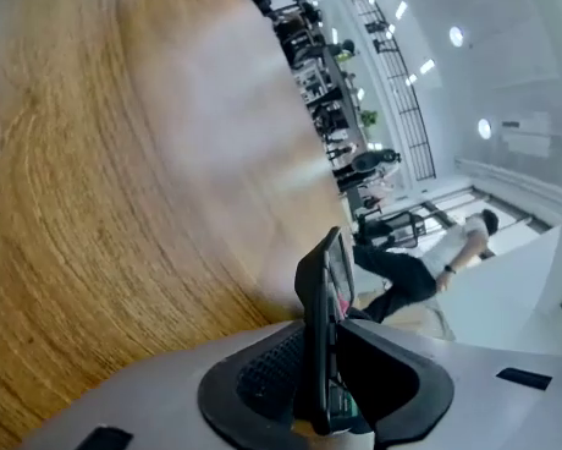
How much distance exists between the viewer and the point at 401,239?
1.92 meters

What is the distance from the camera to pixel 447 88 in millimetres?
3168

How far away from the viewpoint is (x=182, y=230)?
91 mm

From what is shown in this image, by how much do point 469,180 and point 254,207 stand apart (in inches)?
268.44

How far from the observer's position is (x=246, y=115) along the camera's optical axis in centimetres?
19.2

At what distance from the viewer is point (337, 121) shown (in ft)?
14.44

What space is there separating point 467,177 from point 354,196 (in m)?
6.30

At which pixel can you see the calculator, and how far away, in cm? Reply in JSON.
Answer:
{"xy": [318, 281], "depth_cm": 11.1}

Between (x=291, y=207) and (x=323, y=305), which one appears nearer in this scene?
(x=323, y=305)

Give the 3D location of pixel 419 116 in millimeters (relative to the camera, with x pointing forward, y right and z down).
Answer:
(4164, 4060, -3426)

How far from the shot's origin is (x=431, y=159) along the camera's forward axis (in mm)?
4486

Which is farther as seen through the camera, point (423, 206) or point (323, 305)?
point (423, 206)

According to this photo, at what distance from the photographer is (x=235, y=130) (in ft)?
0.54

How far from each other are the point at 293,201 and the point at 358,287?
2623mm

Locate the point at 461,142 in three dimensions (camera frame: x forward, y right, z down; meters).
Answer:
(3.679, 5.306, -2.642)

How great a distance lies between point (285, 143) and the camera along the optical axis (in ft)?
0.98

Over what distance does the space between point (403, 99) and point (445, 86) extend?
1.33 meters

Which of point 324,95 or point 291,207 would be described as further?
point 324,95
